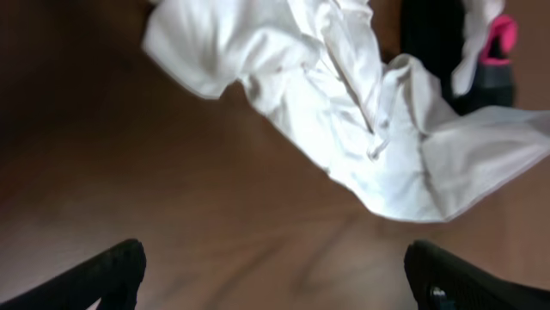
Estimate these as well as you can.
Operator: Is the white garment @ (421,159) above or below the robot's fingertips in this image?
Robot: above
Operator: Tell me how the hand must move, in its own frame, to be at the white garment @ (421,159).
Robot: 0.206 metres to the right, then 0.107 metres down, then 0.282 metres forward
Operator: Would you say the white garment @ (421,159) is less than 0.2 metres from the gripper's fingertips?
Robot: no
